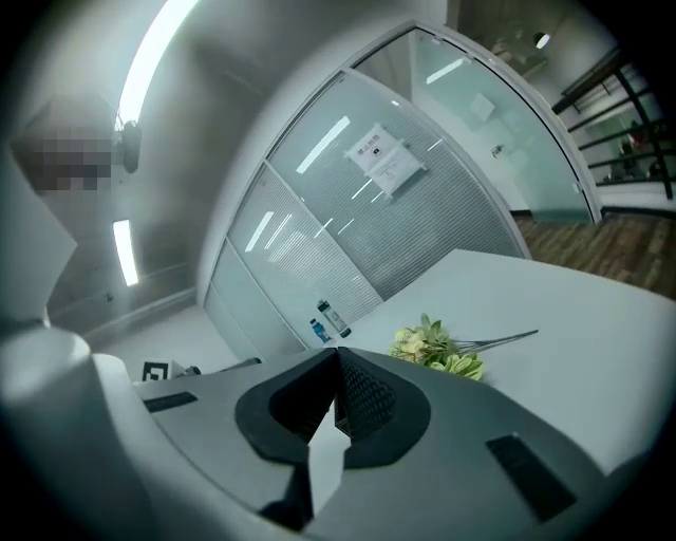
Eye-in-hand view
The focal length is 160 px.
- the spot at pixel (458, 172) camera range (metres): 0.808
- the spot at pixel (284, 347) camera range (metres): 1.954
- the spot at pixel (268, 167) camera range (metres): 1.352
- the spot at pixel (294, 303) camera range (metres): 1.653
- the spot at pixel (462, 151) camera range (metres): 0.747
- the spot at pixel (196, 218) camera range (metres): 2.138
